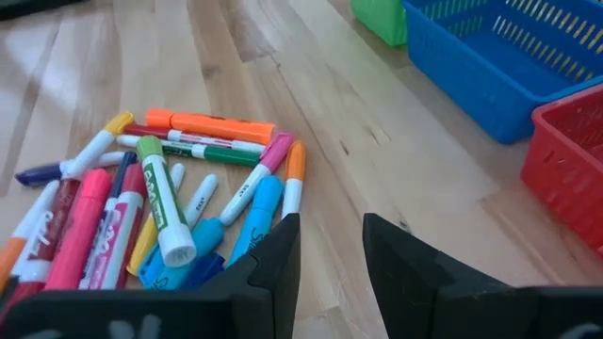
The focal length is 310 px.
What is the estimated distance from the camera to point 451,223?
197 millimetres

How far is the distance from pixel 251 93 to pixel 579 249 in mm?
272

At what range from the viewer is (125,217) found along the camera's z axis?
0.21 meters

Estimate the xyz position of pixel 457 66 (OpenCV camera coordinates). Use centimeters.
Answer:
(11.6, -7.9, 22.8)

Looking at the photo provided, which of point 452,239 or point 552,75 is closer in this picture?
point 452,239

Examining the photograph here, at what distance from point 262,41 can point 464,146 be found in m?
0.24

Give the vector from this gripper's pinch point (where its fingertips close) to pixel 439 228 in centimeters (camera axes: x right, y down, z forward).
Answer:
(7.7, 1.8, 8.6)

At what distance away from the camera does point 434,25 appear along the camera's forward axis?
0.23 m

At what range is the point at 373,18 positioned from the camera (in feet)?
1.02

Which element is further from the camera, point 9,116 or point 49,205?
point 9,116

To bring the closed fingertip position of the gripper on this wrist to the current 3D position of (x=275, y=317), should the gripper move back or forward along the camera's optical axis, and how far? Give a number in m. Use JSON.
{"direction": "back", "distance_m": 0.048}

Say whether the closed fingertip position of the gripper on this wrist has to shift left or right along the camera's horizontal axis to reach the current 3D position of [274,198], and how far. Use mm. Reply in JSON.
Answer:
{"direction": "left", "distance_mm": 30}

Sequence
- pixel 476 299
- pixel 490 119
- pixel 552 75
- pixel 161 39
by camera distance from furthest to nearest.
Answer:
pixel 161 39 → pixel 552 75 → pixel 490 119 → pixel 476 299

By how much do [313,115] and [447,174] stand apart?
0.12 m

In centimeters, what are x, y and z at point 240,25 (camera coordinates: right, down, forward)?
(-7.7, -18.1, 37.7)

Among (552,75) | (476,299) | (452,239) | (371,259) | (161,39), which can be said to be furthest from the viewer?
(161,39)

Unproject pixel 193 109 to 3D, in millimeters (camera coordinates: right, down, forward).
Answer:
(-104, -59, 291)

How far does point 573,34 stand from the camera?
240mm

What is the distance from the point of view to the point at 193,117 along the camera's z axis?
0.854 ft

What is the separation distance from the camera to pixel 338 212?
0.21 meters

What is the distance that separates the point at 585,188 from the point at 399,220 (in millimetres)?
97

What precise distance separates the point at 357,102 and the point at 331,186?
0.09 m

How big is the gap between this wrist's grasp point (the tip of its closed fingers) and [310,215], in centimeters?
10.2

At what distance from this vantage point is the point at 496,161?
0.725ft

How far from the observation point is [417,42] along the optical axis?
0.26 metres

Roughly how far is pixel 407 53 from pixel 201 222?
256mm

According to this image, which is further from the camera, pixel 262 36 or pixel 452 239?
pixel 262 36
